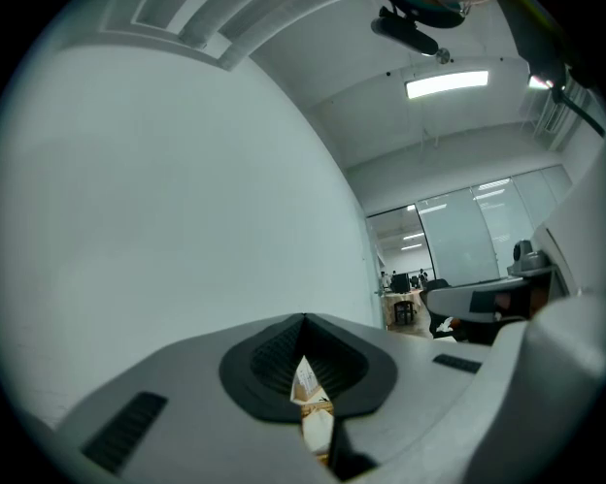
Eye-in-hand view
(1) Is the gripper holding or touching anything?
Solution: Yes, it seems to be holding a narrow white and tan object between its dark jaws.
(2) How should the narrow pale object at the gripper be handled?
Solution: Grip it gently and move it slowly.
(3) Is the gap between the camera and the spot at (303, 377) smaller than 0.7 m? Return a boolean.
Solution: true
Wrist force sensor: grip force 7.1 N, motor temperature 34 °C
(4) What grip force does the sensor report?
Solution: 7.1 N
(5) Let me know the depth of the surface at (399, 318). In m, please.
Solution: 2.84
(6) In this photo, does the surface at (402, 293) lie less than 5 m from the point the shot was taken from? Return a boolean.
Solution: true
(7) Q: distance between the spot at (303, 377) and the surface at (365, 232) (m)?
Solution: 1.90
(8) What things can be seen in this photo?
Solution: A gripper with dark pads, a narrow pale object, a white wall, ceiling lights, pipes, glass panels, and a room with furniture beyond an opening.
